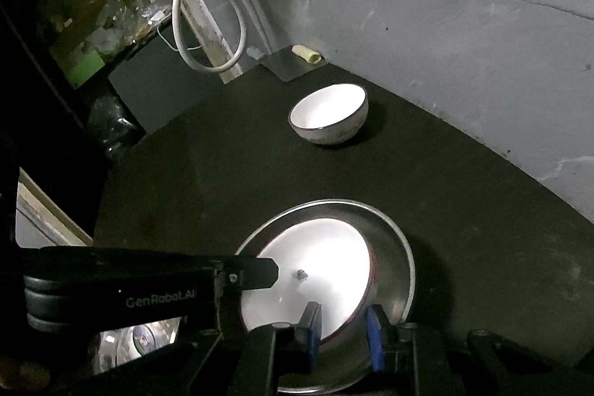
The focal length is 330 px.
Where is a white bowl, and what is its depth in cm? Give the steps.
Location: (330, 112)
Edge pixels: (296, 133), (367, 97)
Span in pixels = sqrt((367 - 296)^2 + (133 - 97)^2) = 80 px
True span: about 8.1 cm
Depth = focal length * true span / span in pixels = 330 * 8.1 / 80 = 33.4 cm
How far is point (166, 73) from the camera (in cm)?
101.1
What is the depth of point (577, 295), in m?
0.18
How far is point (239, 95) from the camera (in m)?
0.54
